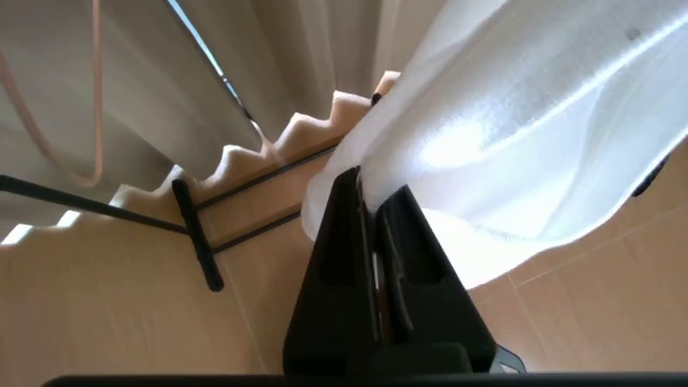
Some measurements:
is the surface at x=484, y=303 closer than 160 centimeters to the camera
yes
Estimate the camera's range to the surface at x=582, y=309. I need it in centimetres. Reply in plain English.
That's 111.0 centimeters.
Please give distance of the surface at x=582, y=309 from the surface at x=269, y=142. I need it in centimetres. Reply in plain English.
Around 118.1 centimeters, point to point.
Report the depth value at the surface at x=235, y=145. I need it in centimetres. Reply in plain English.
I'd estimate 120.7 centimeters.
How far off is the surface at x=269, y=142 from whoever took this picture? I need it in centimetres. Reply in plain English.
The camera is 127.0 centimeters from the surface at x=269, y=142.
